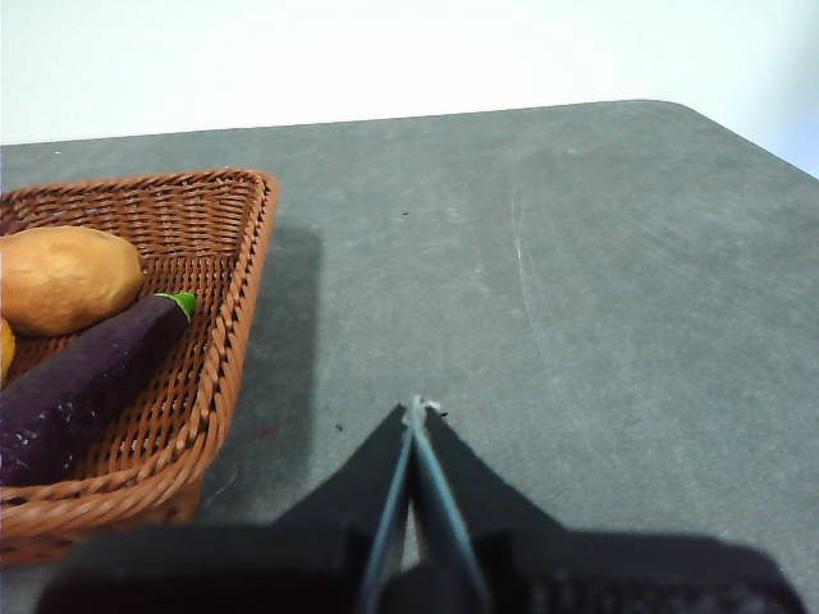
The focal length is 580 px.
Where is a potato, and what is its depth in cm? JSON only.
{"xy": [69, 275], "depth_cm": 31.6}
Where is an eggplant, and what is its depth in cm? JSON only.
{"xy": [60, 403], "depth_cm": 24.7}
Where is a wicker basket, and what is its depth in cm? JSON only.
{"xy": [200, 227], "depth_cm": 41.3}
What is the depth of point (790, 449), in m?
0.27
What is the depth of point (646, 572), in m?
0.05
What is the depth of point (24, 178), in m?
0.59
